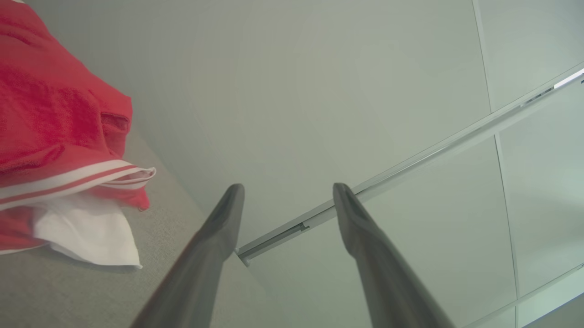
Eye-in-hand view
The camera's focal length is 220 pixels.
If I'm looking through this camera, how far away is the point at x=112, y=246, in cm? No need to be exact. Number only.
20
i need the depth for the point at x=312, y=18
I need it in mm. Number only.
582
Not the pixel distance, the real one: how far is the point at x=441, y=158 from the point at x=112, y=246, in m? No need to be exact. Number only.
0.90
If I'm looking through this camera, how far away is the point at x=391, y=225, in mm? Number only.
841
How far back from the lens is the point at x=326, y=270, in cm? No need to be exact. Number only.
88
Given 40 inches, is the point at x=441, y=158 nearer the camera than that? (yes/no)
yes
